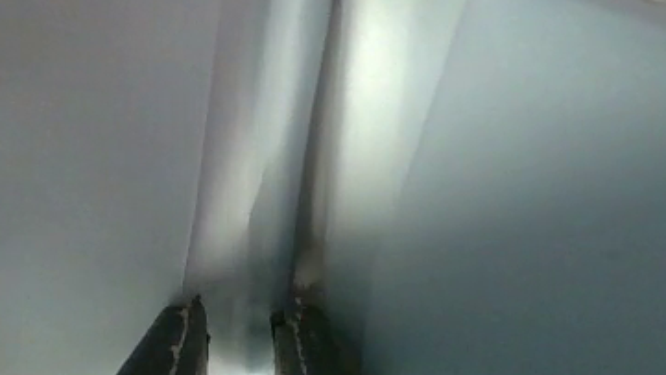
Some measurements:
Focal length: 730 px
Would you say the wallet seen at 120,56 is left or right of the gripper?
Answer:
left
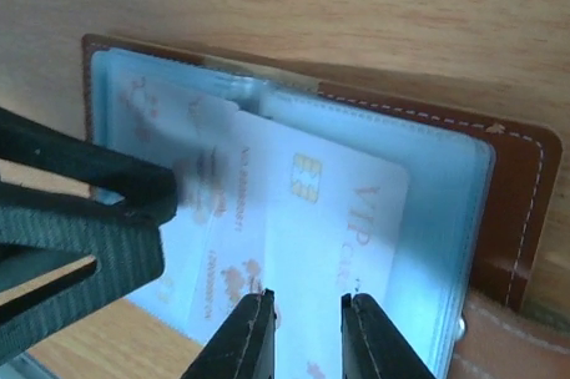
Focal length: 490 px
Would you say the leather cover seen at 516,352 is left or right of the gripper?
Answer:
right
